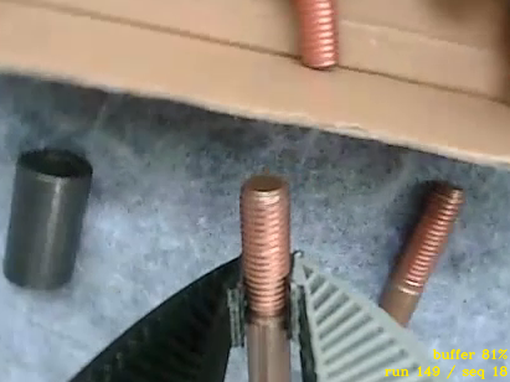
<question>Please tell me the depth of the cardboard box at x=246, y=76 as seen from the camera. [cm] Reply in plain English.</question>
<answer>I'd estimate 11.1cm.</answer>
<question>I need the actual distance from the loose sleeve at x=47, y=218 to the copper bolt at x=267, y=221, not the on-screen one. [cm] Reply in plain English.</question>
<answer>~6.1cm</answer>
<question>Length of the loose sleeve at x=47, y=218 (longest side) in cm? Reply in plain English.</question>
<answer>Maybe 3.6cm.</answer>
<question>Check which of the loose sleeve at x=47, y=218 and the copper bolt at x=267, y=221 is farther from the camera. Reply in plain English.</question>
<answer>The loose sleeve sits farther back.</answer>
